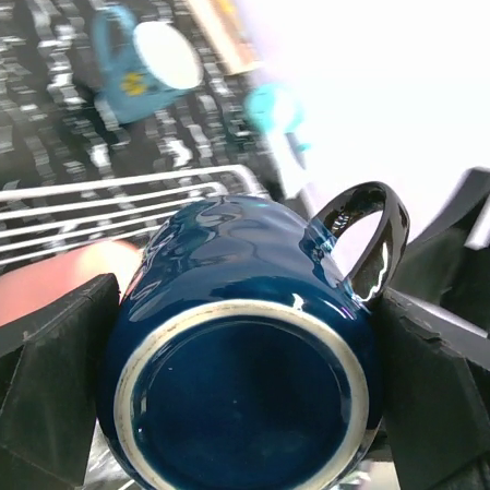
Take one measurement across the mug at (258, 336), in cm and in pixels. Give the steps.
True span ~ 6.9 cm
Endpoints: (110, 336), (373, 336)
Span in pixels = 373 - 110 = 263 px
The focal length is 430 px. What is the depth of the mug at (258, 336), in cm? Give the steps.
Distance from the camera = focal length * true span / span in pixels = 430 * 6.9 / 263 = 11.3 cm
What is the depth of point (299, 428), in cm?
11.6
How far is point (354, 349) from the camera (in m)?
0.109
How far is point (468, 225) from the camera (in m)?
0.274
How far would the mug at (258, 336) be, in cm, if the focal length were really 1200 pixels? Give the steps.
Distance from the camera = focal length * true span / span in pixels = 1200 * 6.9 / 263 = 31.5 cm
